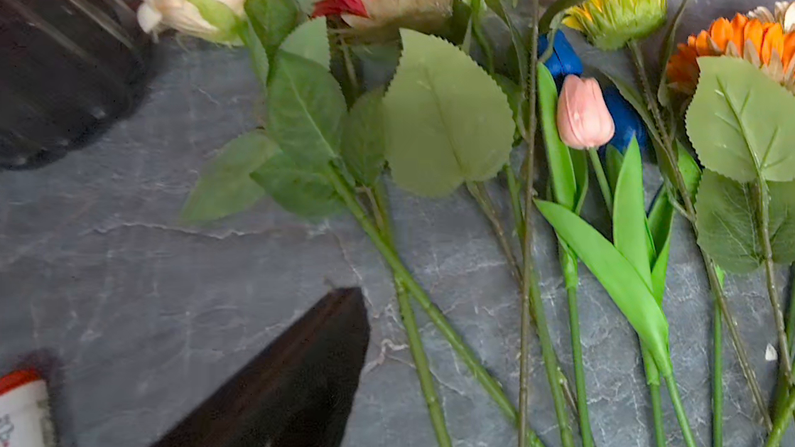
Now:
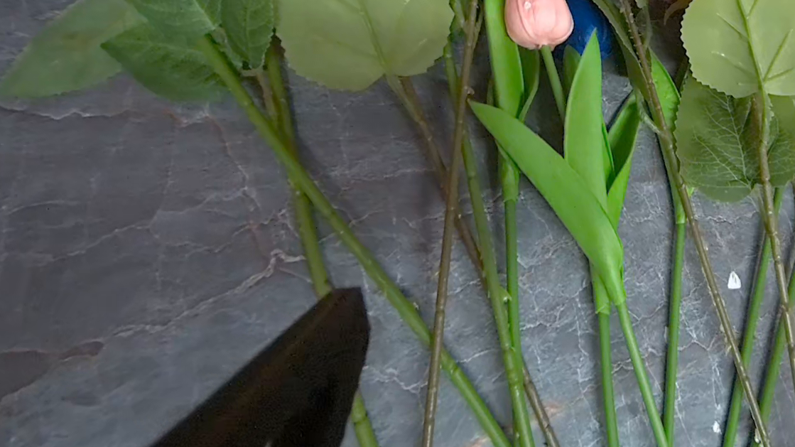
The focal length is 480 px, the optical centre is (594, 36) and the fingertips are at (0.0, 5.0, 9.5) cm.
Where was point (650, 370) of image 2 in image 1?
[700, 440]
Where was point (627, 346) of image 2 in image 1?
[677, 417]
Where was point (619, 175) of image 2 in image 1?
[660, 257]
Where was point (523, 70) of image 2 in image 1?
[574, 168]
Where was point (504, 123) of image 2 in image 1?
[563, 217]
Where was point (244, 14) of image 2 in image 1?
[362, 145]
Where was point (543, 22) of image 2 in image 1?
[590, 129]
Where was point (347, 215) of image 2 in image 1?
[439, 307]
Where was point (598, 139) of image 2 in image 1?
[641, 227]
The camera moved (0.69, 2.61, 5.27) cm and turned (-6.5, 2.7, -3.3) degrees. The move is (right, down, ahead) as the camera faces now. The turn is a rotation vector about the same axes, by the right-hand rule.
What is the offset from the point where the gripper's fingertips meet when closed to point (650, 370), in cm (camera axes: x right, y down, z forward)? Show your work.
Match in image 1: (700, 440)
Lens distortion: small, but non-square pixels can throw off triangulation
Depth by eye ≈ 23.3 cm
Right of the camera ≈ 2.7 cm
Down from the camera ≈ 15.2 cm
From the fingertips = (right, down, depth) − fingertips = (2.7, 15.2, 23.3) − (0.0, 5.0, 9.5) = (2.7, 10.2, 13.8) cm
Between the fingers? no
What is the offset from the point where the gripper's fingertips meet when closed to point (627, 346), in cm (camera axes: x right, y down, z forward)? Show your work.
Match in image 1: (677, 417)
Lens distortion: small
With the camera's turn undone = (677, 417) rotated by (6.5, -2.7, 3.3) degrees = (630, 337)
Disparity in y = 337 − 346 = -9 px, too small to triangulate
Depth by eye ≈ 22.5 cm
Right of the camera ≈ 1.6 cm
Down from the camera ≈ 13.6 cm
From the fingertips = (right, down, depth) − fingertips = (1.6, 13.6, 22.5) − (0.0, 5.0, 9.5) = (1.6, 8.6, 13.0) cm
Between the fingers? no
